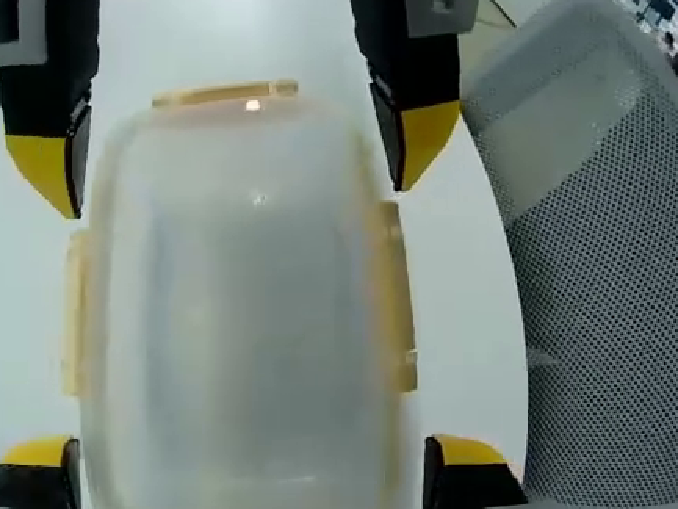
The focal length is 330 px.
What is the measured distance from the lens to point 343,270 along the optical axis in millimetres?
178

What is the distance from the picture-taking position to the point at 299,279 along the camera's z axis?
173mm

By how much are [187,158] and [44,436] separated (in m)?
0.202

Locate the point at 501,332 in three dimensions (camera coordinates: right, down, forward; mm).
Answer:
(101, 44, 181)

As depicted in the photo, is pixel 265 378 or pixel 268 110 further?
pixel 268 110

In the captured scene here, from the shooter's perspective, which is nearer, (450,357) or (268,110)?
(450,357)

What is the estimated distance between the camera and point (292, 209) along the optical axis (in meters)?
0.185

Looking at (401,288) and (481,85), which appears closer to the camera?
(401,288)

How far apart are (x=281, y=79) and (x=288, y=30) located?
0.230ft

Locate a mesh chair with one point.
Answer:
(623,268)

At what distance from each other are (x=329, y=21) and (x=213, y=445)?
0.340 metres

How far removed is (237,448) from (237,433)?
0.011m

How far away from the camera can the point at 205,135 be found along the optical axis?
19.3 centimetres

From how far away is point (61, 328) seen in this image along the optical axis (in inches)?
5.58

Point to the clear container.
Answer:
[241, 315]

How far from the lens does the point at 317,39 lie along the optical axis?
0.238m

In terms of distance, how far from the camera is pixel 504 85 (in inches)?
8.30

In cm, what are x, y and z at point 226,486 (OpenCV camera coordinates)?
(-5.7, 12.8, 14.3)

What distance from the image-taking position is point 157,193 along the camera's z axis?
176mm
